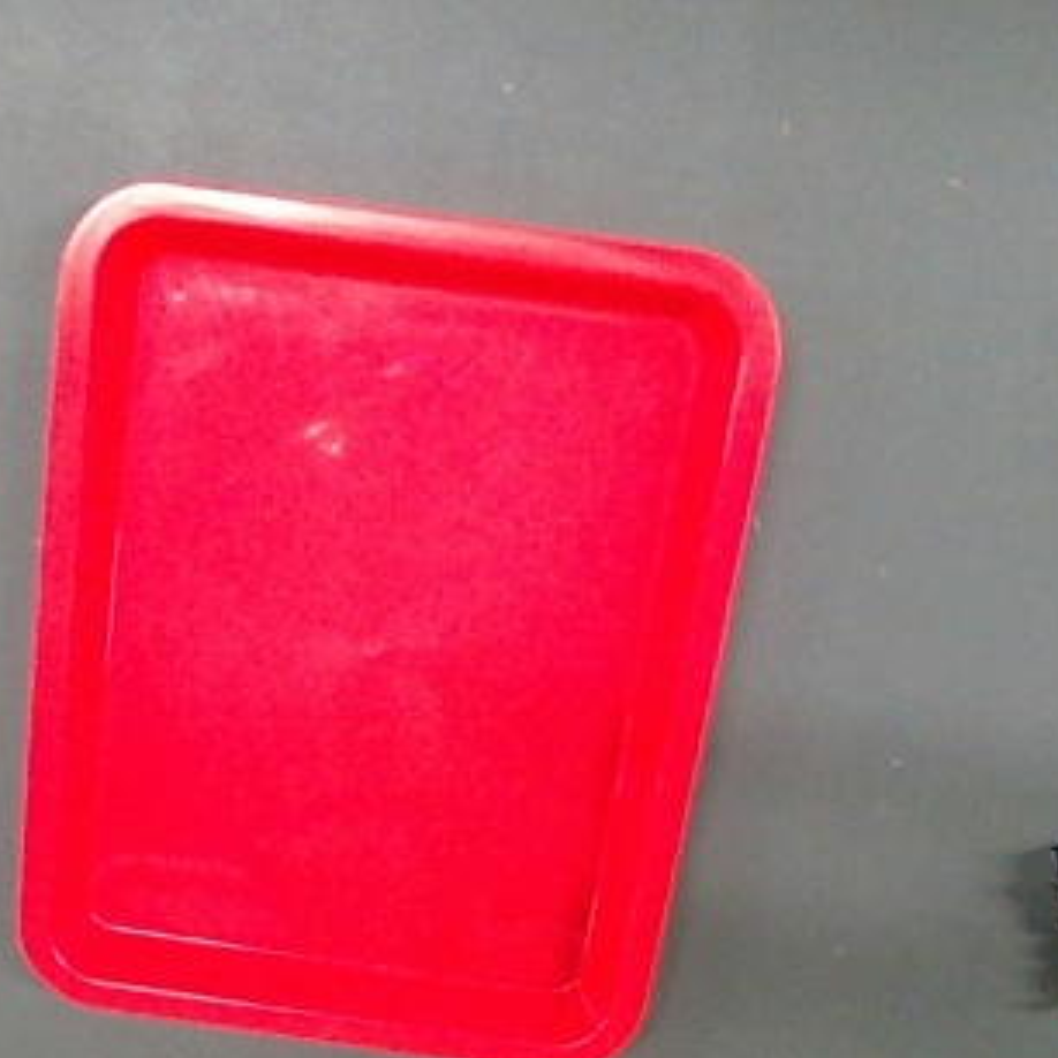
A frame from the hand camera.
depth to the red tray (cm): 55
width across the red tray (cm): 27
